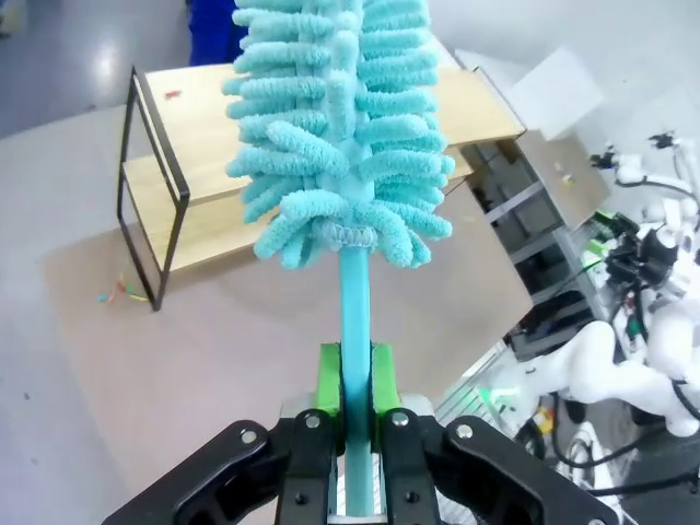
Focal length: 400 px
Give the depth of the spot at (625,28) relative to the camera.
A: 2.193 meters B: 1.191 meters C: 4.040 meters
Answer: A
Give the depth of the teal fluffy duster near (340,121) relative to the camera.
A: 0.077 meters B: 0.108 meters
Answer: B
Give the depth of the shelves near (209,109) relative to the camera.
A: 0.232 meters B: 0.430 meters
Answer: B
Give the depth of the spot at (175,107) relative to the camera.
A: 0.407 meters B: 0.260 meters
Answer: A
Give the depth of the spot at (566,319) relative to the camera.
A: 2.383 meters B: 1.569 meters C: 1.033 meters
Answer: A
